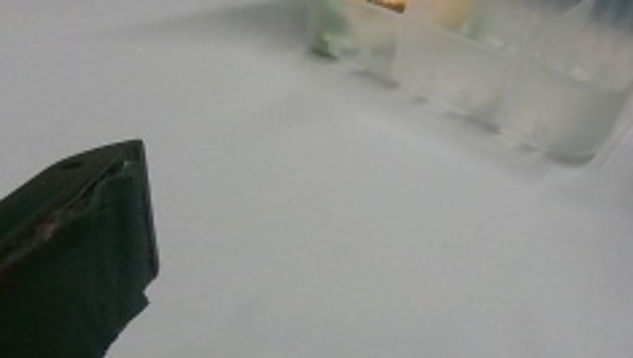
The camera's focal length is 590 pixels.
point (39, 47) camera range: 38.3 centimeters
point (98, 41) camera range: 39.9 centimeters
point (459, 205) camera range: 28.3 centimeters
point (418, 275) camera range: 24.3 centimeters
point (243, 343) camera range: 21.1 centimeters
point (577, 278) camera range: 24.7 centimeters
